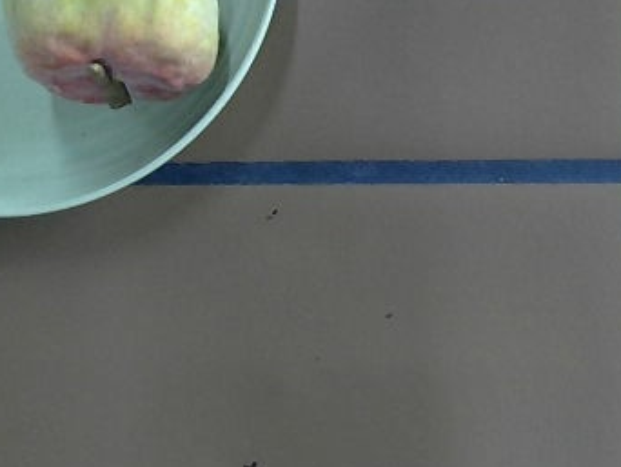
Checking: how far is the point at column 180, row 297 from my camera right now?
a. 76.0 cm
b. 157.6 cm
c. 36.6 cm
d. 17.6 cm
c.
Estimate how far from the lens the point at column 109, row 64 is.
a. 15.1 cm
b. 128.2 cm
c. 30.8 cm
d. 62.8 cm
c.
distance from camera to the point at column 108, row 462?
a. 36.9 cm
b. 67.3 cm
a.
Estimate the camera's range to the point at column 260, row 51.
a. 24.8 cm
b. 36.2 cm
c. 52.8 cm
b.
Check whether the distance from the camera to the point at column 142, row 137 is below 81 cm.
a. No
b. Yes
b.
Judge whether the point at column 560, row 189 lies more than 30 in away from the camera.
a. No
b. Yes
a.
